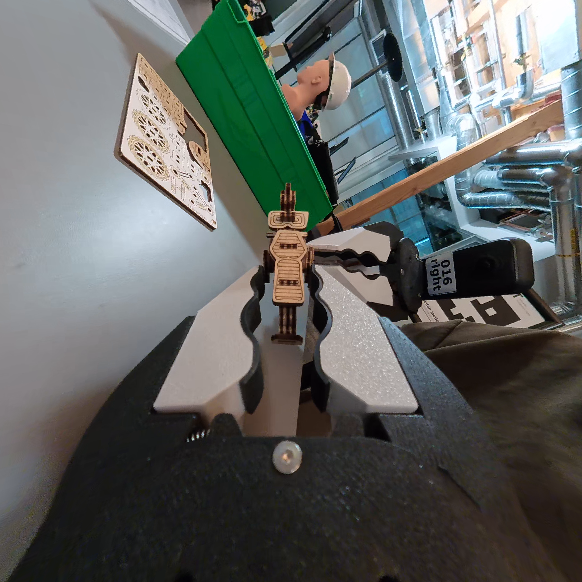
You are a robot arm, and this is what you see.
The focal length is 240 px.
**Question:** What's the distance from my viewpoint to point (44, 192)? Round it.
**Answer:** Its depth is about 4 inches.

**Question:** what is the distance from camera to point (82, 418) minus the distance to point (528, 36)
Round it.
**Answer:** That's about -72 inches.

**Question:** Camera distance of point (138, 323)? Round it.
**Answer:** Approximately 5 inches.

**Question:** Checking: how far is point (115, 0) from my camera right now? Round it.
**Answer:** Approximately 9 inches.

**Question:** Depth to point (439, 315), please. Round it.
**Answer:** It's 29 inches away.

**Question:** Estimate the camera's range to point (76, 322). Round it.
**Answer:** About 4 inches.

